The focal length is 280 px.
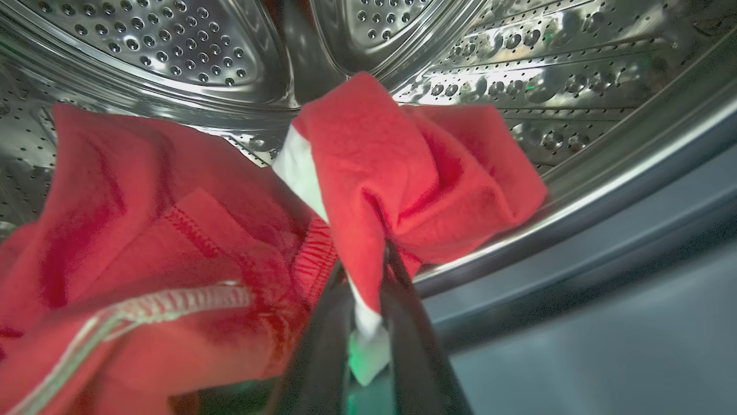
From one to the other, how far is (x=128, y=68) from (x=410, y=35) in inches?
11.78

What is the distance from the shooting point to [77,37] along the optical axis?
0.248 metres

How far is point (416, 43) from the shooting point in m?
0.305

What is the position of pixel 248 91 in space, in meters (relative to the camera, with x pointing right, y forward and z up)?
(-0.136, 0.318, 0.153)

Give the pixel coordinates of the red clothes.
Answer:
(403, 168)

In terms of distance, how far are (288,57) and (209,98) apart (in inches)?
3.97

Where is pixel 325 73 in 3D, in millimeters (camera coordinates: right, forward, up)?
(-47, 314, 171)

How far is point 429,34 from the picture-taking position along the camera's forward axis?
301mm

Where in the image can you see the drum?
(547, 69)

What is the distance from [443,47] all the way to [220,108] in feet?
0.850

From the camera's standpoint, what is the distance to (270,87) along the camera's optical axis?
1.046 feet

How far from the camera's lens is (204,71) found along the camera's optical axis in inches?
11.75

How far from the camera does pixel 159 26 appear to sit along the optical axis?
0.862 ft

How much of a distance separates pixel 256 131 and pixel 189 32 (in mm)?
111

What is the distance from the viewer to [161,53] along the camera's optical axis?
0.279 meters

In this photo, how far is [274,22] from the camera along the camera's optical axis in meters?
0.276
